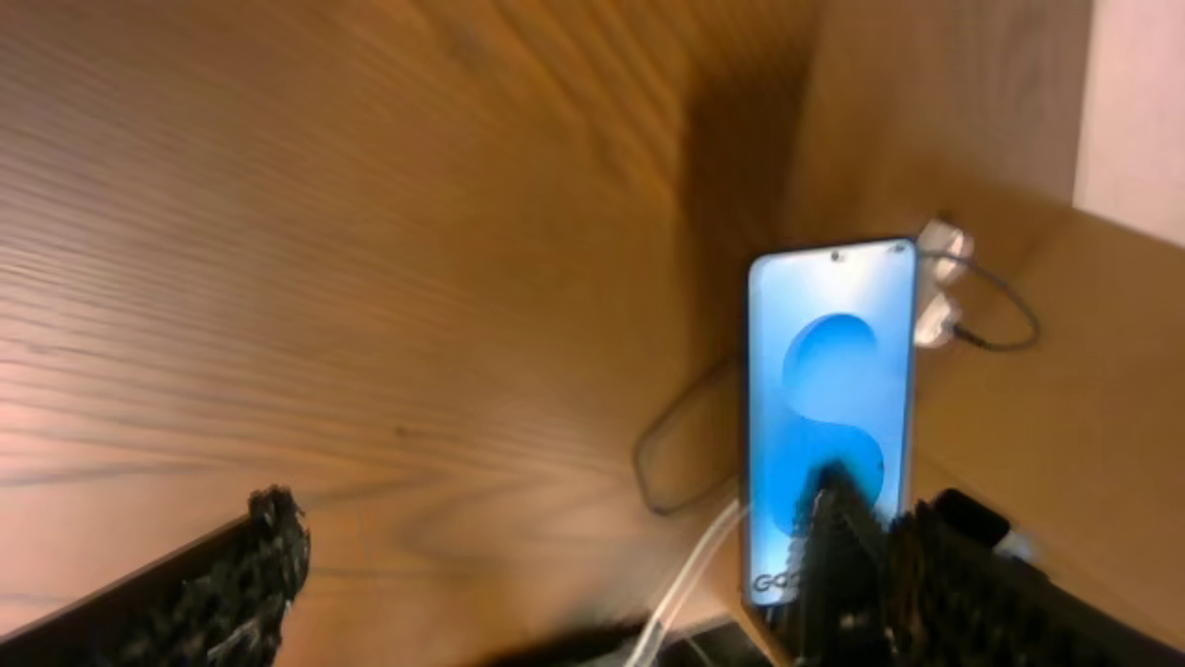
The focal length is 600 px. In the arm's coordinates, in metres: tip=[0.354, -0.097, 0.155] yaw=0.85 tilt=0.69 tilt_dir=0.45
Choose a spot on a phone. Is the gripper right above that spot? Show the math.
Phone: pixel (834, 295)
Where the gripper would land: (291, 176)
Offset right in the image ≈ 0.155 m
Offset up in the image ≈ -0.051 m
Image right, in the arm's axes = (cos(yaw), sin(yaw)) = (cos(0.85), sin(0.85)) = (0.660, 0.751)
Image up, in the arm's axes = (-sin(yaw), cos(yaw)) = (-0.751, 0.660)
Move = offset right × image right + offset up × image up = 0.155 × (0.660, 0.751) + (-0.051) × (-0.751, 0.660) = (0.141, 0.083) m
Goal = tip + move = (0.354, -0.097) + (0.141, 0.083) = (0.495, -0.014) m
Length of the move = √(0.141² + 0.083²) = 0.164 m
Lined up (within 0.02 m)? 0.164 ≥ 0.02, so no
